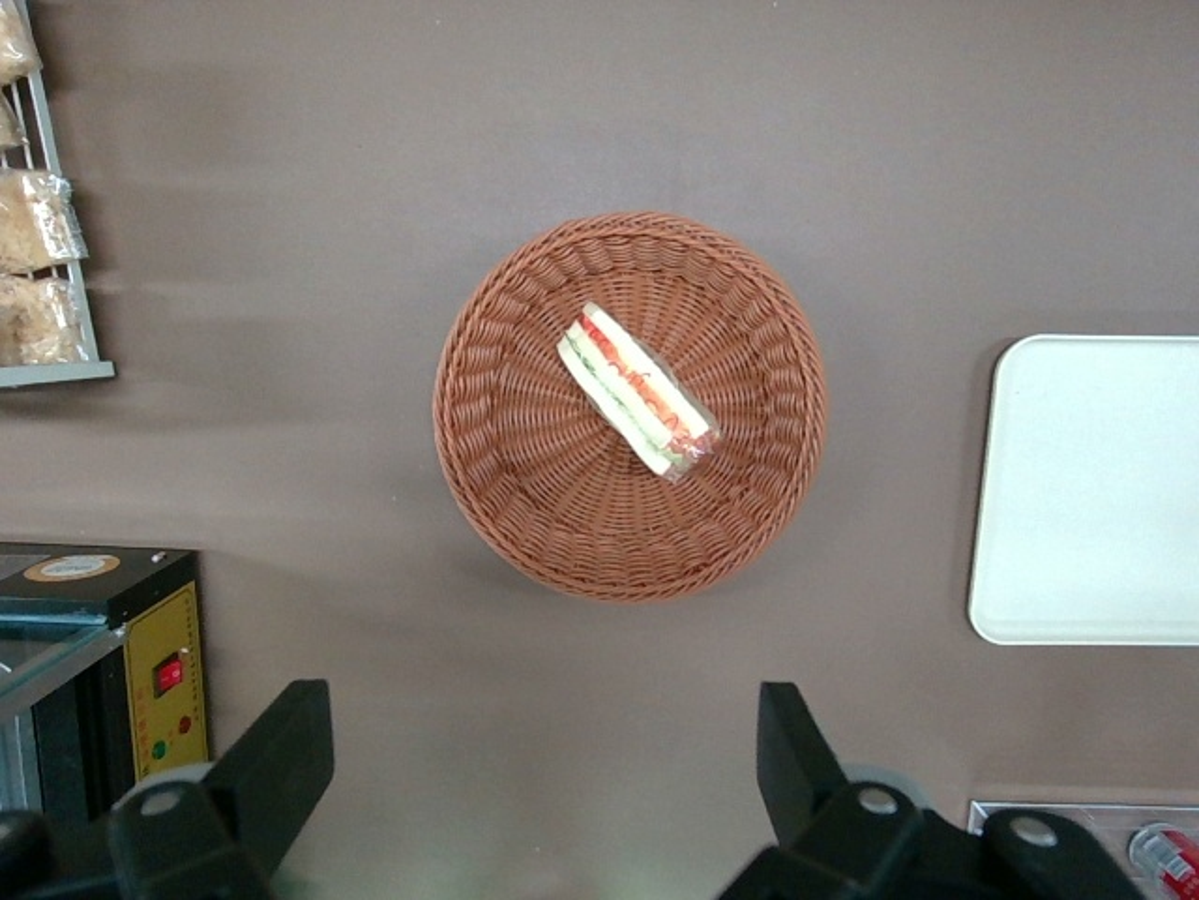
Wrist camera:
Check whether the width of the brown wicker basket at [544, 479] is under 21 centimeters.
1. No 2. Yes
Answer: 1. No
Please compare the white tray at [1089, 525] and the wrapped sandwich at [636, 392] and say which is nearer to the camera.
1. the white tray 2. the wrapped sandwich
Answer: 2. the wrapped sandwich
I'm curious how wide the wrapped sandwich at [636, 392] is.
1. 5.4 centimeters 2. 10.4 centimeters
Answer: 1. 5.4 centimeters
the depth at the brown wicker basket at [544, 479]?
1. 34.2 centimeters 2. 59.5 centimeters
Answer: 2. 59.5 centimeters
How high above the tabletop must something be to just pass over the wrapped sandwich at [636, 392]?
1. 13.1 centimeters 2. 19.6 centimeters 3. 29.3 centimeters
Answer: 1. 13.1 centimeters
